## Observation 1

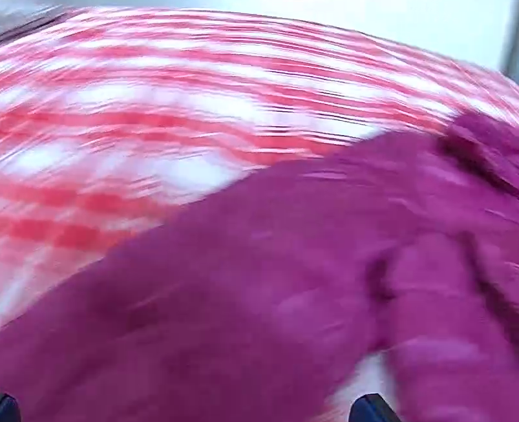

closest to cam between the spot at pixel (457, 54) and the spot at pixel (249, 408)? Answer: The spot at pixel (249, 408)
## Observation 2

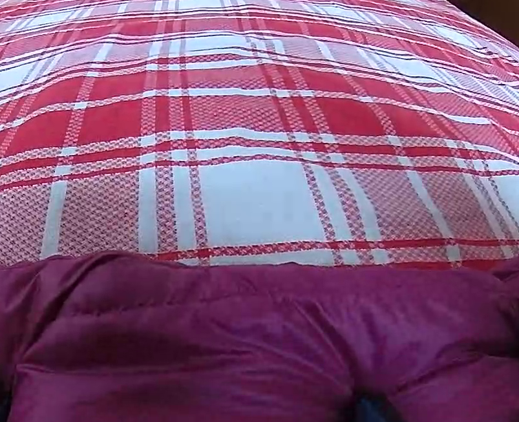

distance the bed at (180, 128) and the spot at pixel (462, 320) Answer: About 14.2 cm
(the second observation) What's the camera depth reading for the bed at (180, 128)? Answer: About 18.2 cm
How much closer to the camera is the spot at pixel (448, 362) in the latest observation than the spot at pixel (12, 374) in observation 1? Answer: 3.4 cm
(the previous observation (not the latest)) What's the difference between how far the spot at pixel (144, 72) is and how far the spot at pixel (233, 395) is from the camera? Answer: About 40.3 cm
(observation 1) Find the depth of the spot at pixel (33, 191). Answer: About 29.3 cm
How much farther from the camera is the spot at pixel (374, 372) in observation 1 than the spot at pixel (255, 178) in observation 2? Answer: 4.2 cm
